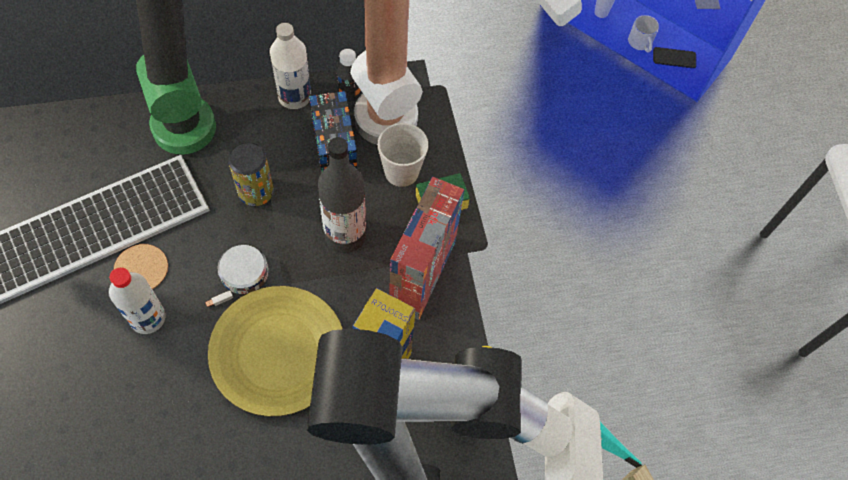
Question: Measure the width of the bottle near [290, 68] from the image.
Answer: Around 0.06 metres, I'd say.

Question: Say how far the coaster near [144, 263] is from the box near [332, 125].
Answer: approx 0.42 metres

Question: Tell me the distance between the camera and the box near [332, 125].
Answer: About 1.58 metres from the camera.

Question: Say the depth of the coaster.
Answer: 1.51 metres, roughly.

